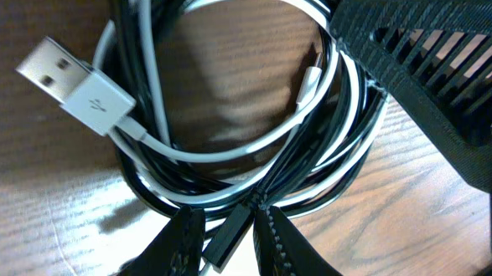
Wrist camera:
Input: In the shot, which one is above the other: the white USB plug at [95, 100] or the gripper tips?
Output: In the shot, the white USB plug at [95, 100] is above the gripper tips.
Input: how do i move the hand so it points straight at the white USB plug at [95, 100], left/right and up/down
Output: I'd say 3.5 centimetres to the left and 4.6 centimetres up.
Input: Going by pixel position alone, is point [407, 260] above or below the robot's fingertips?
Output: In the image, point [407, 260] is below the robot's fingertips.
